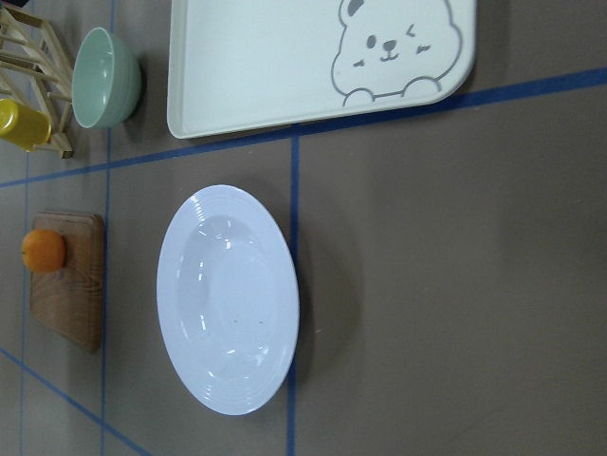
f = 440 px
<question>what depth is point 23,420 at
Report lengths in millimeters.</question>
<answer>936 mm</answer>
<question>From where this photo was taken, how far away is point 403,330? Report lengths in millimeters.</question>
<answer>332 mm</answer>
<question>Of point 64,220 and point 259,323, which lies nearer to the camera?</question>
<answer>point 259,323</answer>
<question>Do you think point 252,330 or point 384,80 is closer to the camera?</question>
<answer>point 384,80</answer>
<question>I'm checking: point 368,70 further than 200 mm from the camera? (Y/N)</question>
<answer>Y</answer>
